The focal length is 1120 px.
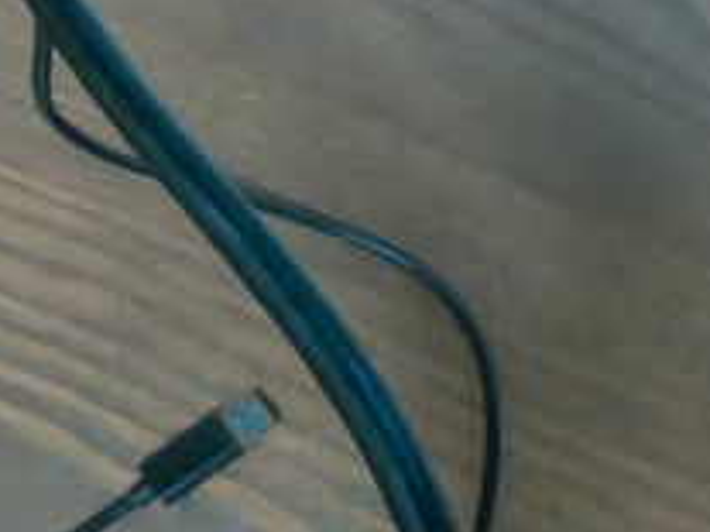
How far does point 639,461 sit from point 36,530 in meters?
0.179

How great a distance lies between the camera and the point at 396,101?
0.383 metres

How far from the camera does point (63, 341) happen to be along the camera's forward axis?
34.7 centimetres

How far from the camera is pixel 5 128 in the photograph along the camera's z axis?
373 mm

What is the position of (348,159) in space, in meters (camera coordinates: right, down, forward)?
(-0.001, -0.035, 0.374)

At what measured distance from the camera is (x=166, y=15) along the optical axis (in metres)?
0.392

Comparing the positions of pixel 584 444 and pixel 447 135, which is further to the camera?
pixel 447 135

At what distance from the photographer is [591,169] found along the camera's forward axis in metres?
0.376

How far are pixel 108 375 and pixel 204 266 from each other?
0.045 meters

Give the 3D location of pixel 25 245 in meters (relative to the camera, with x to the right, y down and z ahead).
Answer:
(-0.100, -0.006, 0.358)

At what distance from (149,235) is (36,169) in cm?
4.2

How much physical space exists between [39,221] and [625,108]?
19.8cm

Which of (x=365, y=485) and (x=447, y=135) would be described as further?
(x=447, y=135)

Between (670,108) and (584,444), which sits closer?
(584,444)

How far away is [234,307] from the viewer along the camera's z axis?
1.157 ft

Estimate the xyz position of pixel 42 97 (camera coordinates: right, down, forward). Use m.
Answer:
(-0.099, -0.054, 0.376)

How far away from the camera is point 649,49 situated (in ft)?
1.296

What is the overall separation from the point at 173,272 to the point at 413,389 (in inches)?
3.27

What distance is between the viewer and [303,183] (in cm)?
37.0

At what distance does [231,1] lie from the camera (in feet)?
1.296

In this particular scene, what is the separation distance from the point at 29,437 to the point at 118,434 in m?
0.025
